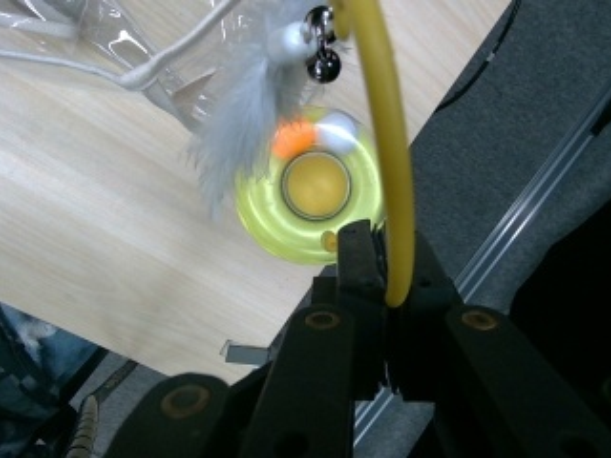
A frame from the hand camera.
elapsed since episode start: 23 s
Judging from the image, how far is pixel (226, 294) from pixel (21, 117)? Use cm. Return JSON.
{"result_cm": 24.1}
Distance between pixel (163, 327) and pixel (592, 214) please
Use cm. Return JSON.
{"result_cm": 128.7}
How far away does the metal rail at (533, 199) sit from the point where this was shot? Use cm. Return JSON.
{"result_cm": 118.4}
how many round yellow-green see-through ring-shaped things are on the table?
just one
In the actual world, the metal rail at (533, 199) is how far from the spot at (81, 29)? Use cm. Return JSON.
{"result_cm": 120.0}
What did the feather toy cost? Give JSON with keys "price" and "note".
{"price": null, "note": "can't tell the price from a photo"}
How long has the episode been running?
It's been running for 23 seconds.
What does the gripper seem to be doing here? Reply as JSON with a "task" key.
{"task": "holding a cat-teaser-style toy over a table"}
